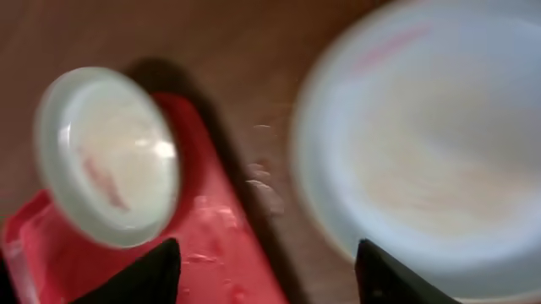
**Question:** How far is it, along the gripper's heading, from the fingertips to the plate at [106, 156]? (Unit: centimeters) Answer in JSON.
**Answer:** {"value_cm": 19}

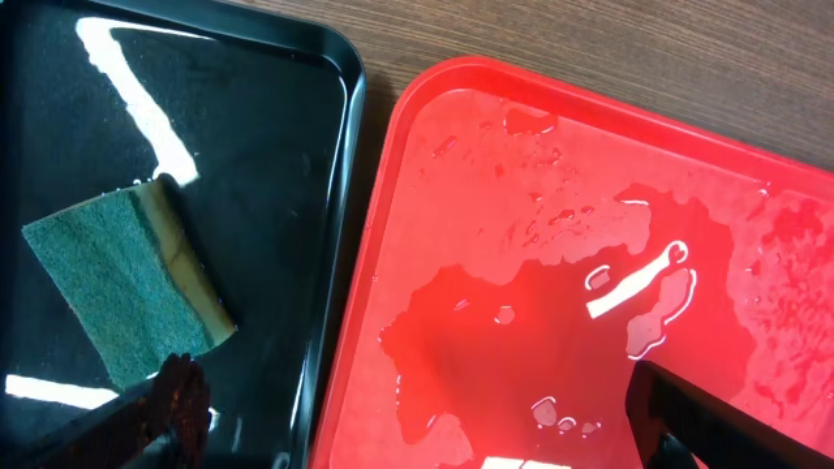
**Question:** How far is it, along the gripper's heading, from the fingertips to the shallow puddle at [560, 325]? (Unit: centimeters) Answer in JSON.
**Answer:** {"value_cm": 15}

